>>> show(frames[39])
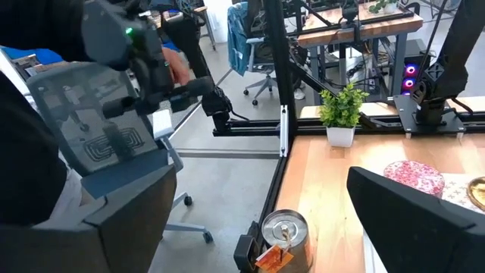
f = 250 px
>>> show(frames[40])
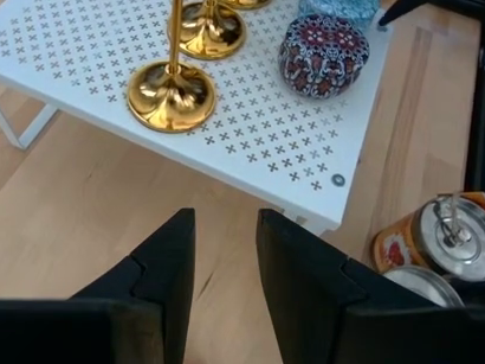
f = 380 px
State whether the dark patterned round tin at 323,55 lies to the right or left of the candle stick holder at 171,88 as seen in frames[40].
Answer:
right
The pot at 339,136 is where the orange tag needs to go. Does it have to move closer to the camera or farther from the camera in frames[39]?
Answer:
farther
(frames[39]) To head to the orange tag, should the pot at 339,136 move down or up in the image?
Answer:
down
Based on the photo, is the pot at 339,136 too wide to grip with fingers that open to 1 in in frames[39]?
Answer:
yep
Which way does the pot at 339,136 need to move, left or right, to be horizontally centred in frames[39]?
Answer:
left
